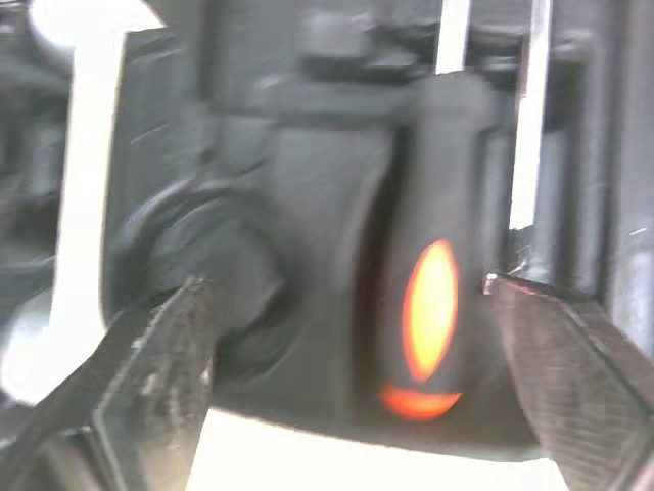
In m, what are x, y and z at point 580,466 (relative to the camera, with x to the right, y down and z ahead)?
(0.042, 0.037, 0.066)

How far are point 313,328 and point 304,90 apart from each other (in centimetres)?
7.3

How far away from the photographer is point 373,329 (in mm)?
105

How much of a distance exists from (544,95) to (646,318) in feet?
0.204

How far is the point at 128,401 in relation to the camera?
5.5 centimetres

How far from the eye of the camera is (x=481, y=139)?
0.345 feet

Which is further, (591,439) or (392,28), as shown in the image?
(392,28)

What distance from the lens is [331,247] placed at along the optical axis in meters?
0.111

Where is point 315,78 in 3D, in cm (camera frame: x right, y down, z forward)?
(-0.4, -5.3, 12.4)

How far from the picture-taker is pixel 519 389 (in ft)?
0.288

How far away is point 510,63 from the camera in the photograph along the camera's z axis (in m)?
0.110

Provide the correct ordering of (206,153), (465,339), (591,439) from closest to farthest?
(591,439) → (465,339) → (206,153)

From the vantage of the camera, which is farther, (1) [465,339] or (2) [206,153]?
(2) [206,153]

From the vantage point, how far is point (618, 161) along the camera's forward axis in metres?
0.101

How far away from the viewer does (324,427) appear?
0.103 meters

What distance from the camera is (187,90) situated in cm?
12.6

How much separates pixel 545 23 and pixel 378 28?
0.046 metres

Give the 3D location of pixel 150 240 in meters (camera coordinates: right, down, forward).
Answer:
(-0.053, -0.002, 0.120)

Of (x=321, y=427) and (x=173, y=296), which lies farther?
(x=321, y=427)

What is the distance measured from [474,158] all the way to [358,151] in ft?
0.102

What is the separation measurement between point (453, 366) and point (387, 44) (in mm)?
93

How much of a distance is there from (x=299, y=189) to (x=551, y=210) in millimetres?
69

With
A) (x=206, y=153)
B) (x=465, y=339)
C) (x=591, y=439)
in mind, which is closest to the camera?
(x=591, y=439)
